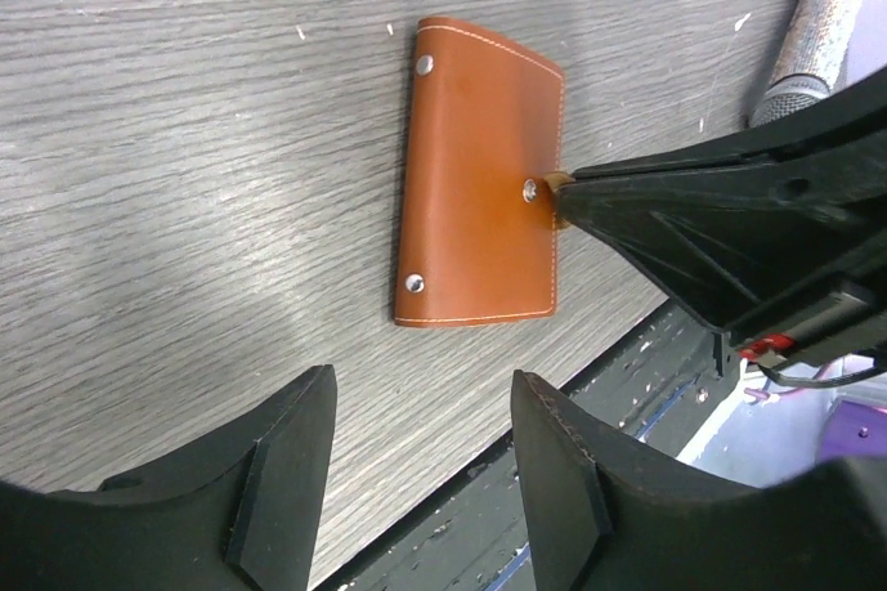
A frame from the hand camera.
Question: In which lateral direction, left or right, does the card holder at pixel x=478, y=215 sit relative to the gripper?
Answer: right

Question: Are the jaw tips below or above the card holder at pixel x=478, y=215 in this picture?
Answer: below

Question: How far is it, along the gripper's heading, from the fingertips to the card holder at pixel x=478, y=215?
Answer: 75 millimetres

